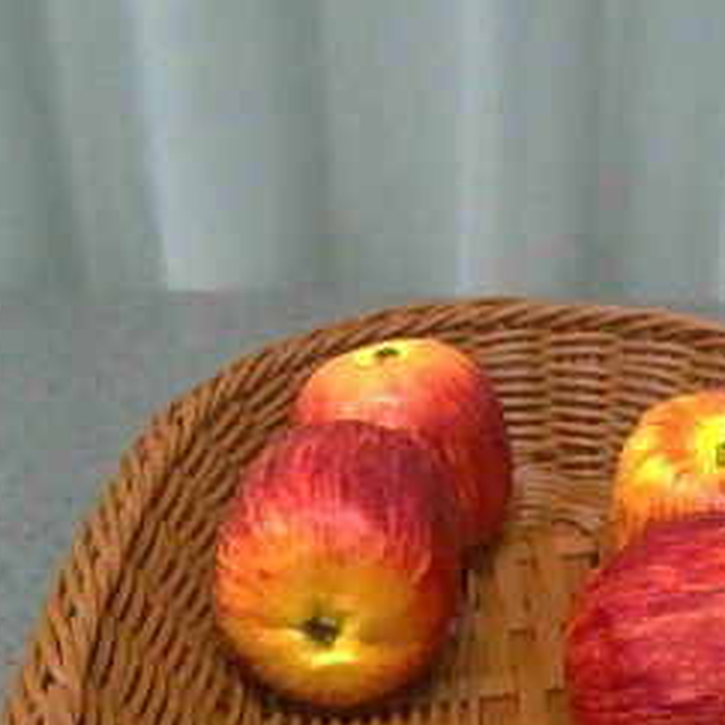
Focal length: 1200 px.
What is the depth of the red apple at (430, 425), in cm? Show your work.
Actual size ≈ 6.7 cm
Endpoints: (339, 356), (511, 486)
Size in pixels = √((511 - 339)² + (486 - 356)²) = 216 px
Depth = focal length × actual size / size in pixels = 1200 × 6.7 / 216 = 37.2 cm
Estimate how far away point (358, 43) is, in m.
0.622
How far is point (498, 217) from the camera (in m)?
0.633
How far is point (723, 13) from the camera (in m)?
0.594
